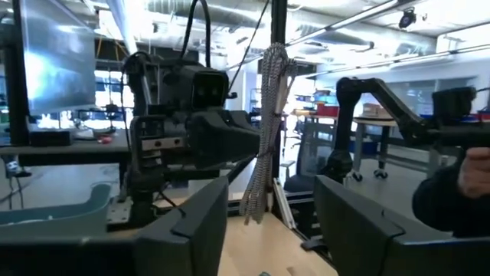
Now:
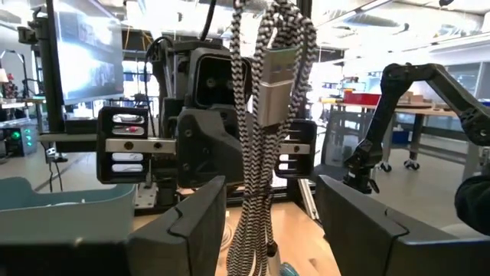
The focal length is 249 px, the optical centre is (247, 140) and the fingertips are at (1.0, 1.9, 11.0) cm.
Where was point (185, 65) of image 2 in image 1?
[166, 78]
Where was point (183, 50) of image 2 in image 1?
[166, 66]
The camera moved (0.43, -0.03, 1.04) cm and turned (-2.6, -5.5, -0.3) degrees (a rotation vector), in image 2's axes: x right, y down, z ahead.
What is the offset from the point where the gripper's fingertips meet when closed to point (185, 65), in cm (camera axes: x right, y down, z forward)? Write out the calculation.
In image 1: (166, 78)
Lens distortion: small
Without the rotation = (166, 78) rotated by (2.6, 5.5, 0.3) degrees = (191, 67)
Shift in x = 191 - 185 = 6 px, too small to triangulate
Depth by eye ≈ 26.5 cm
Right of the camera = (x - centre x) × depth / focal length = (185 - 247) × 26.5 / 249 = -6.6 cm
Down from the camera = (y - centre y) × depth / focal length = (65 - 140) × 26.5 / 249 = -8.0 cm
Offset = (right, down, depth) - fingertips = (-6.6, -8.0, 26.5) - (1.0, 1.9, 11.0) = (-7.6, -9.9, 15.5) cm
Between the fingers? no
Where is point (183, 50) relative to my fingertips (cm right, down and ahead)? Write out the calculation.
In image 1: (166, 66)
Lens distortion: small
Without the rotation = (166, 66) rotated by (2.6, 5.5, 0.3) degrees = (191, 55)
Shift in x = 191 - 183 = 8 px, too small to triangulate
Depth by eye ≈ 26.6 cm
Right of the camera = (x - centre x) × depth / focal length = (183 - 247) × 26.6 / 249 = -6.8 cm
Down from the camera = (y - centre y) × depth / focal length = (50 - 140) × 26.6 / 249 = -9.6 cm
Offset = (right, down, depth) - fingertips = (-6.8, -9.6, 26.6) - (1.0, 1.9, 11.0) = (-7.8, -11.5, 15.6) cm
Between the fingers? no
